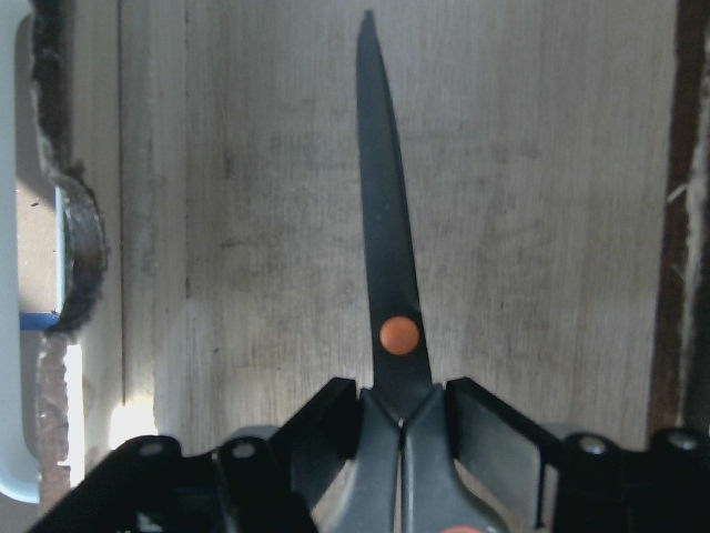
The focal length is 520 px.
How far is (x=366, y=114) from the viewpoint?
0.15 metres

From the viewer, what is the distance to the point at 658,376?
133 millimetres

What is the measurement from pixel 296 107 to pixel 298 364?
0.10m

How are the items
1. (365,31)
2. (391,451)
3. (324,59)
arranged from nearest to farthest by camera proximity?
1. (391,451)
2. (365,31)
3. (324,59)

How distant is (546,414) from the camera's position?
0.685ft

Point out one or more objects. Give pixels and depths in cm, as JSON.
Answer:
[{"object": "pale drawer floor", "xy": [531, 222], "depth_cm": 20.4}, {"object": "dark blades", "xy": [384, 222], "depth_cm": 14.2}]

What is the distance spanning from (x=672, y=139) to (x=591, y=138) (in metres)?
0.08

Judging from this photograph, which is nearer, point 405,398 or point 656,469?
point 656,469

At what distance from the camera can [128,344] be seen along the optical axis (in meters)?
0.16

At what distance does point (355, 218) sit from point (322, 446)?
3.96 inches

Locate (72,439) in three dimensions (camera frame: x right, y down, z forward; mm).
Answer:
(-75, 45, 133)

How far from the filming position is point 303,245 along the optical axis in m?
0.20

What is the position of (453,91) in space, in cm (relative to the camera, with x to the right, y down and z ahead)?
(3.4, -6.7, 19.9)

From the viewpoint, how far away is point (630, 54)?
0.662ft

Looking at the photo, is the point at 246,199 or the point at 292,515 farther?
the point at 246,199

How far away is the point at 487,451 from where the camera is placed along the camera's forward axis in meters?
0.12

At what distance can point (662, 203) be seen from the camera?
206 mm

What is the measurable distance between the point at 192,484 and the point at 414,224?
0.420 ft
